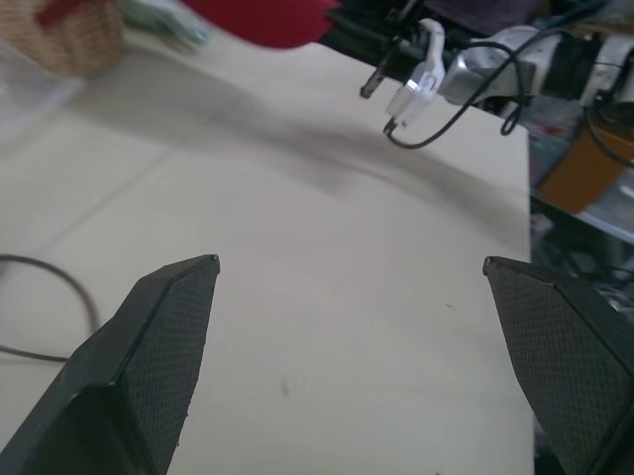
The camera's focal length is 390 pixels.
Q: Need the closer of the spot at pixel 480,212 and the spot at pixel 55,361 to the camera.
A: spot at pixel 55,361
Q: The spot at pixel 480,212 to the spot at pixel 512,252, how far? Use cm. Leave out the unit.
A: 6.1
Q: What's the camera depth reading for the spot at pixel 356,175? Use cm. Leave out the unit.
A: 43.9
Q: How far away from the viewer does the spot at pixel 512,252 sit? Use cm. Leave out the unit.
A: 41.6
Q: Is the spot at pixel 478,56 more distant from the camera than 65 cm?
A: No
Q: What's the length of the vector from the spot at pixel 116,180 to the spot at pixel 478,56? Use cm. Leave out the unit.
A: 36.8
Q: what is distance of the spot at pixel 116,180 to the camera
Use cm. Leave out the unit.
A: 35.5
